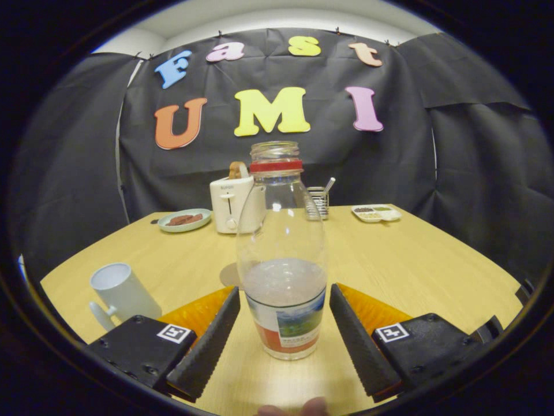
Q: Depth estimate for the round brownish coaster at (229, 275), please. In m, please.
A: 0.331
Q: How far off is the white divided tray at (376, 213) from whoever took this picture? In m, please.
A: 0.563
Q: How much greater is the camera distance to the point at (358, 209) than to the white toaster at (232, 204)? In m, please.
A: 0.120
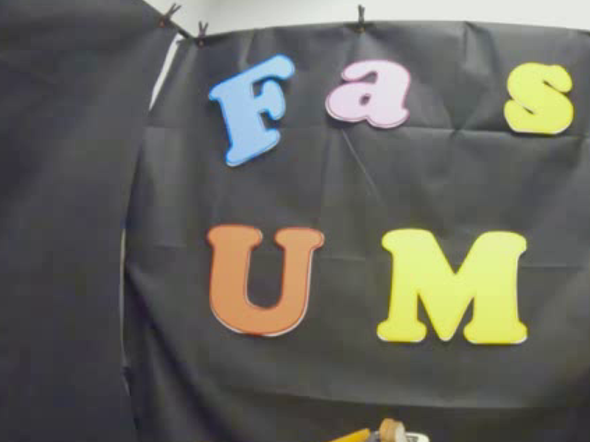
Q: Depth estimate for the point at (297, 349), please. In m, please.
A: 1.119
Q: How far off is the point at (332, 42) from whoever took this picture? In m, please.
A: 1.403
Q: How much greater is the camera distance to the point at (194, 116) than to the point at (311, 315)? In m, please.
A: 0.379
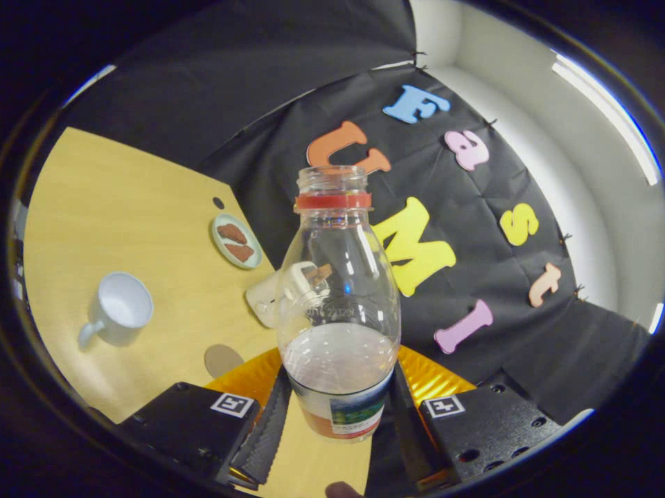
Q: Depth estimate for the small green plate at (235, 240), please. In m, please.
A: 0.690
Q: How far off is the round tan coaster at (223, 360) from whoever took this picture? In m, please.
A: 0.364
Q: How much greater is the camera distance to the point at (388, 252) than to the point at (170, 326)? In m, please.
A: 0.543
